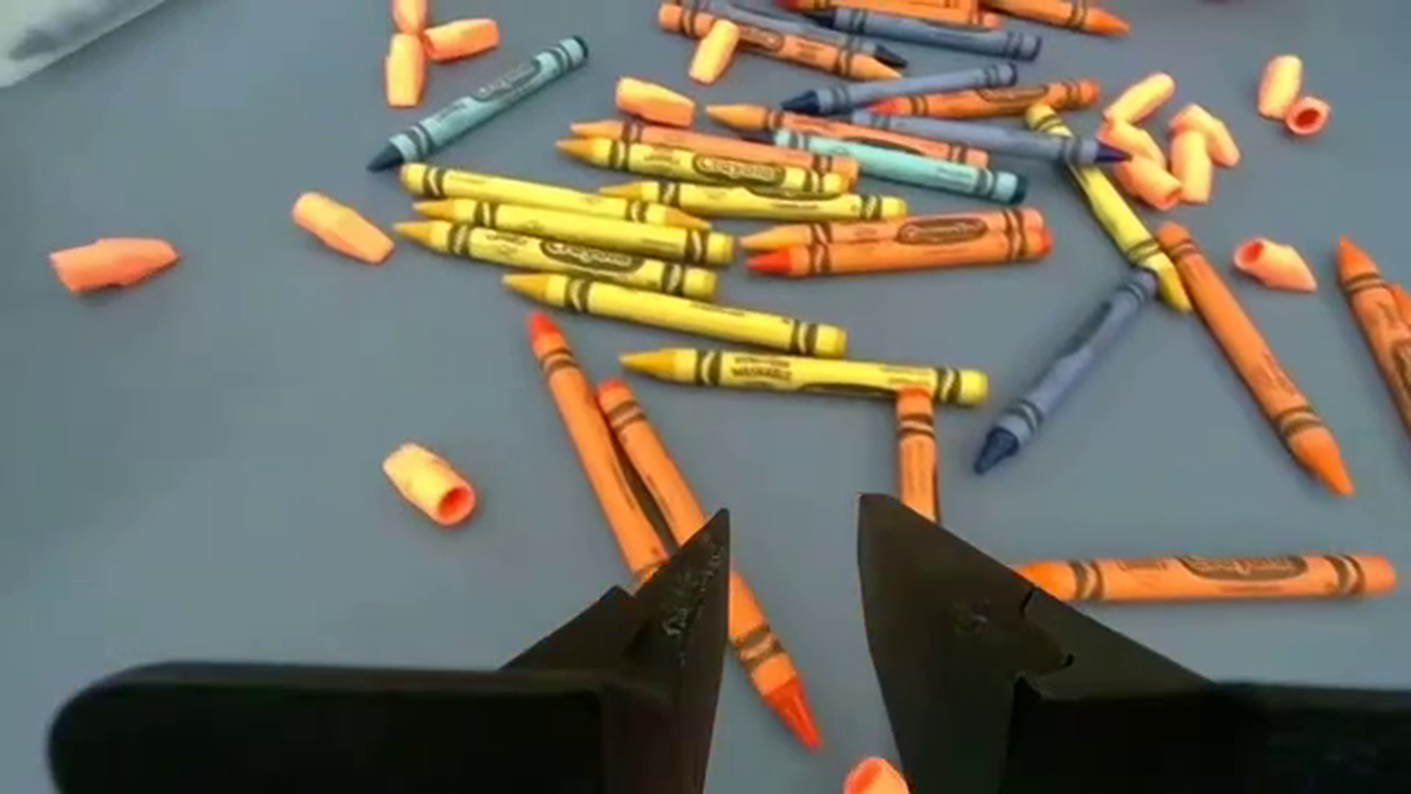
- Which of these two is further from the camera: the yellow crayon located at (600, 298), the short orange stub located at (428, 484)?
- The yellow crayon
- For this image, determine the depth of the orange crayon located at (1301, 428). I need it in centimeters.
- Approximately 18.0cm
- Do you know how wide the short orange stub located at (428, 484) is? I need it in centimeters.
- Approximately 1.1cm
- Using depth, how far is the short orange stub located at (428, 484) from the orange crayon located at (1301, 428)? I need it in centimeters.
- Approximately 21.3cm
